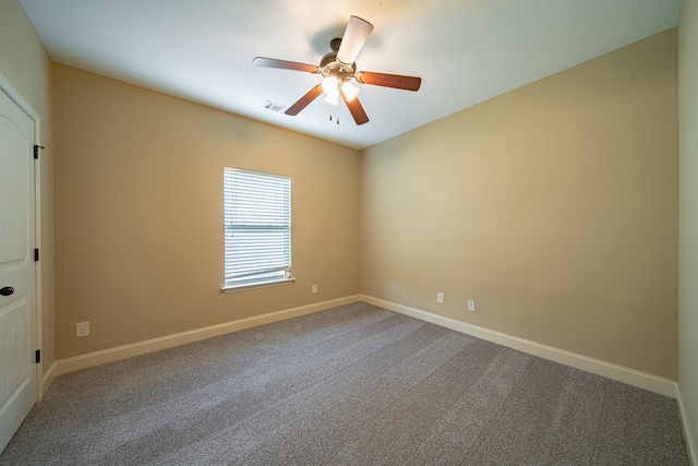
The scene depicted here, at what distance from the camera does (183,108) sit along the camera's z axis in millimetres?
2793

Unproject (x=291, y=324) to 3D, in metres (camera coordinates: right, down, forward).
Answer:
(-0.75, 1.20, 3.37)

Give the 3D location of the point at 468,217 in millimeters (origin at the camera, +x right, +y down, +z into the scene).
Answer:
(1395, -178, 3016)

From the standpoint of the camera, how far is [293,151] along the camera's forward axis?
3674mm

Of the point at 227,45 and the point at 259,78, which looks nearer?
the point at 227,45

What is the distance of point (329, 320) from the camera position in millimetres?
3525

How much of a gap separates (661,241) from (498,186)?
1.25m

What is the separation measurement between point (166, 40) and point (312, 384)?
2.88 m

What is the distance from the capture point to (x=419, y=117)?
324 cm

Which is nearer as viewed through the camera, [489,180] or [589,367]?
[589,367]

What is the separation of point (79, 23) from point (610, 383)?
187 inches

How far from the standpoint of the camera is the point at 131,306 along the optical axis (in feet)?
8.26

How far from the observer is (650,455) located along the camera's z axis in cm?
141

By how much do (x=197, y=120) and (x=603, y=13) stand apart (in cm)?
358

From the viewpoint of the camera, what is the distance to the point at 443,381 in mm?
2098

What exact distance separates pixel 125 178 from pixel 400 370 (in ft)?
10.3

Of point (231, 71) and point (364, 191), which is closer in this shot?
point (231, 71)

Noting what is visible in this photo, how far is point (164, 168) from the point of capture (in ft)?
8.79

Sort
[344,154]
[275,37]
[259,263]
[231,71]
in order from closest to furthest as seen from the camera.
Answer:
[275,37] → [231,71] → [259,263] → [344,154]

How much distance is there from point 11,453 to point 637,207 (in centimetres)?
434

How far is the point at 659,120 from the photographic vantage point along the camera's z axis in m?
1.92

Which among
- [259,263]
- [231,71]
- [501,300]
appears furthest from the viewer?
[259,263]

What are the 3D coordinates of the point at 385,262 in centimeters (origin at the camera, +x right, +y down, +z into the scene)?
(57, 46, 405)
